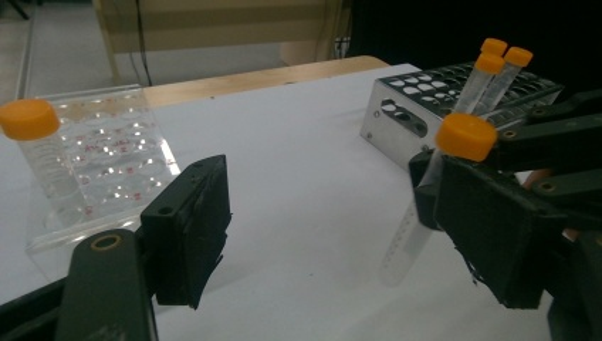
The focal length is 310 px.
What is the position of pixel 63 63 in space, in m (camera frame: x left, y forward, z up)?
(1.513, 1.945, 0.683)

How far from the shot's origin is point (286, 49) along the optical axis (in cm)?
229.9

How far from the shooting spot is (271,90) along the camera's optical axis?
1.481ft

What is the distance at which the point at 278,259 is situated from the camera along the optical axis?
23.6cm

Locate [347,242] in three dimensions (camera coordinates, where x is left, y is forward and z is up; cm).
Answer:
(-3.8, 25.6, -5.9)

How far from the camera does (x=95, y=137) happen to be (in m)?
0.213

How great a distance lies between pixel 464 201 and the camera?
0.283 ft

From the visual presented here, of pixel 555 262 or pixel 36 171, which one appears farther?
pixel 36 171

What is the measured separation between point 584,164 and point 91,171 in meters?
0.260

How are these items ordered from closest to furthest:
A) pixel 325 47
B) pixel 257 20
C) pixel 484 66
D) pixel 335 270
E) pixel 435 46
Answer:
pixel 335 270
pixel 484 66
pixel 435 46
pixel 257 20
pixel 325 47

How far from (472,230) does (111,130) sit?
0.768ft

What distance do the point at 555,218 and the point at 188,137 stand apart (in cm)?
33.3

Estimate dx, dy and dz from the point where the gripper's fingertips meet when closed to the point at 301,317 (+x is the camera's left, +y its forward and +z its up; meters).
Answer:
(0.009, 0.092, -0.096)

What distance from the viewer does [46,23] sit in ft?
8.052

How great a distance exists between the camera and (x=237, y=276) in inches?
8.71

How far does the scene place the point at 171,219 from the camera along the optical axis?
64 mm

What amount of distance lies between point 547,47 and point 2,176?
1.131 meters

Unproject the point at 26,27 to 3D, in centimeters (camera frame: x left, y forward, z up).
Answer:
(207.8, 232.2, 108.1)

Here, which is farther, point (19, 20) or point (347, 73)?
point (19, 20)

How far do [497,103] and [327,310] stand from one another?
0.275 meters

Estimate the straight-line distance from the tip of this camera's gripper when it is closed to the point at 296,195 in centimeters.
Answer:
18.2

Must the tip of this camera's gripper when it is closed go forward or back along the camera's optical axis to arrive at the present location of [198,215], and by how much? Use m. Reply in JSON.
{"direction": "back", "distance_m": 0.038}

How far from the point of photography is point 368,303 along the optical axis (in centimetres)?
21.7

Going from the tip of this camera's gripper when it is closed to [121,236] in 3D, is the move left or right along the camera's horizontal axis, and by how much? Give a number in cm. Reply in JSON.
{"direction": "left", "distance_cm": 4.8}

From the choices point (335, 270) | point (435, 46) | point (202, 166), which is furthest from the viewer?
point (435, 46)

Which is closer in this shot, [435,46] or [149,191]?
[149,191]

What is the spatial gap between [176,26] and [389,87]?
1339 mm
